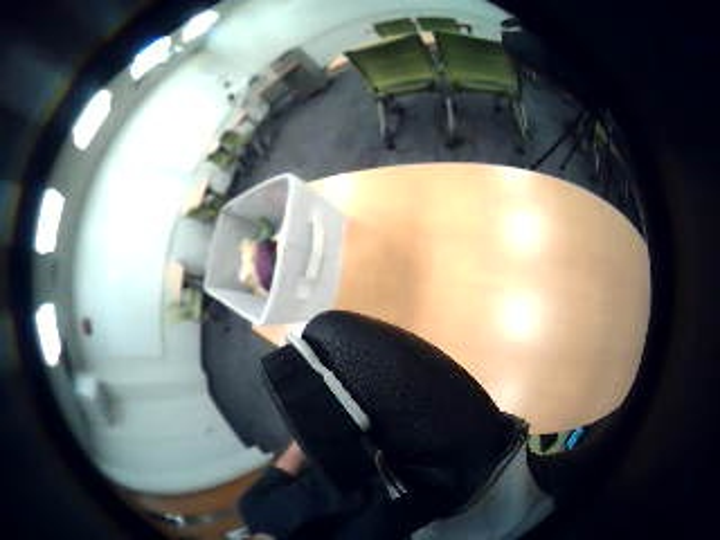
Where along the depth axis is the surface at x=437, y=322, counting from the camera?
I'd estimate 24.4 cm.

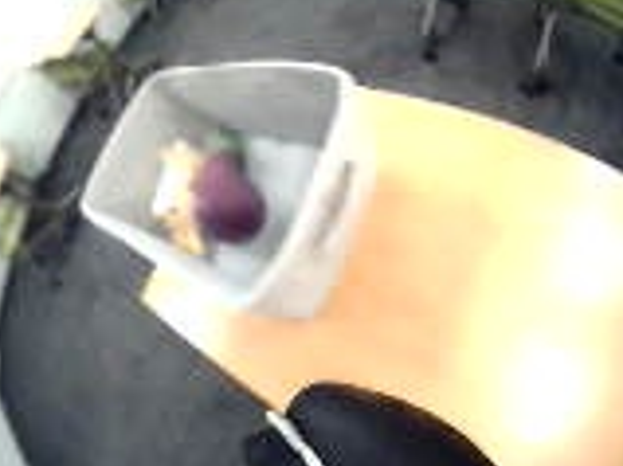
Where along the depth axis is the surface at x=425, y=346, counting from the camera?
I'd estimate 34.3 cm.

